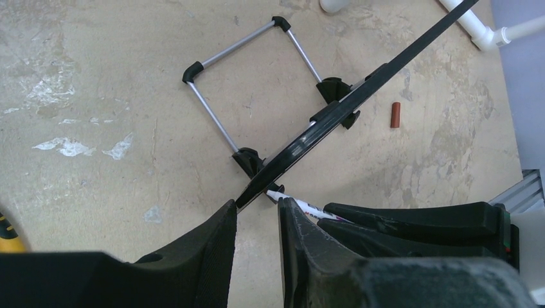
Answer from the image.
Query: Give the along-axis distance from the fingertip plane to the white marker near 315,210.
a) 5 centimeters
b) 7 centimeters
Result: a) 5 centimeters
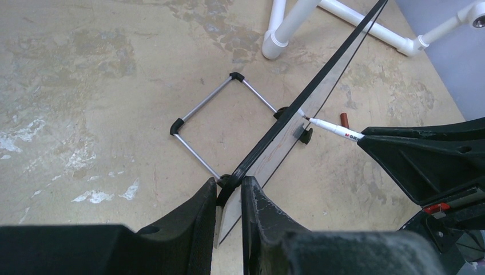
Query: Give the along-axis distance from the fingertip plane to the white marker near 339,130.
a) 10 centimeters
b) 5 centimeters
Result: a) 10 centimeters
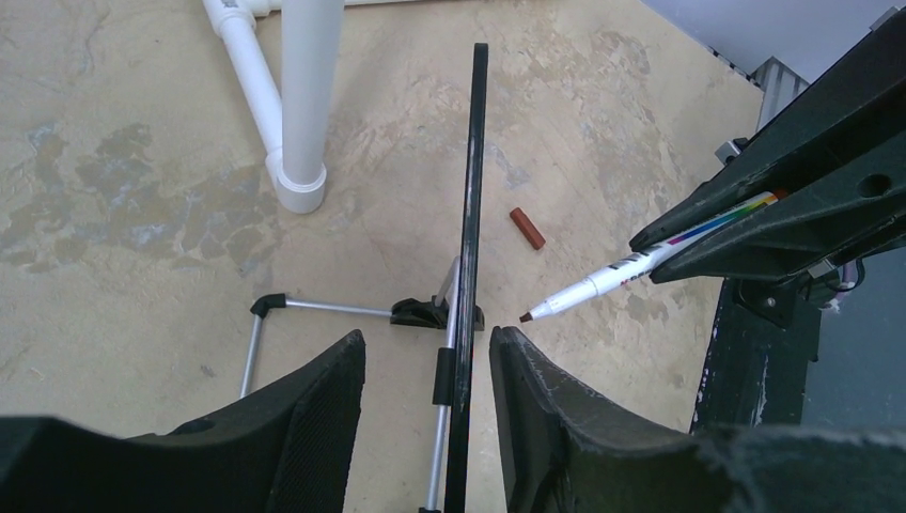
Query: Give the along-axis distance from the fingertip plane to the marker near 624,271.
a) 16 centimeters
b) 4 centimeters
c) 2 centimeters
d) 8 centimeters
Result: b) 4 centimeters
